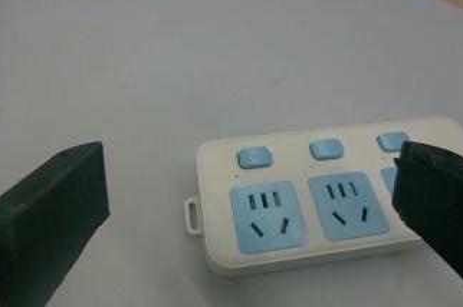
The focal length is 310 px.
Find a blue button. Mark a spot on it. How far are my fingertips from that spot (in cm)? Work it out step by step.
Where the fingertips would meet: at (247, 152), depth ≈ 11.2 cm
Blue button: at (253, 157), depth ≈ 17.2 cm
Forward = object depth - fingertip depth = 17.2 - 11.2 = 6.0 cm
Right of the fingertips ≈ 0.8 cm
Down from the fingertips ≈ 0.6 cm
Straight-line distance = sqrt(forward^2 + right^2 + down^2) = sqrt(6.0^2 + 0.8^2 + 0.6^2) = 6.1 cm
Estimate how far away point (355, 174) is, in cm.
17.0
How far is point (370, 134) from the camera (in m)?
0.186
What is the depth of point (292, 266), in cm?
15.5
